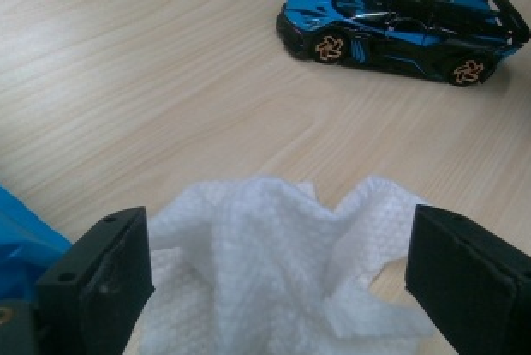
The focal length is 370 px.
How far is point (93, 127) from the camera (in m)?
0.185
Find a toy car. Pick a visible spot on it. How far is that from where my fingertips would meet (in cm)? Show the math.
Where the fingertips would meet: at (275, 230), depth: about 11.4 cm
Toy car: at (444, 40), depth: about 22.0 cm
Ahead = object depth - fingertip depth = 22.0 - 11.4 = 10.6 cm
Right of the fingertips: about 11.0 cm
Down from the fingertips: about -10.6 cm
Total distance = sqrt(ahead^2 + right^2 + down^2) = sqrt(10.6^2 + 11.0^2 + (-10.6)^2) = 18.6 cm
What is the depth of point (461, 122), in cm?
22.0
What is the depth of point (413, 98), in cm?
22.7
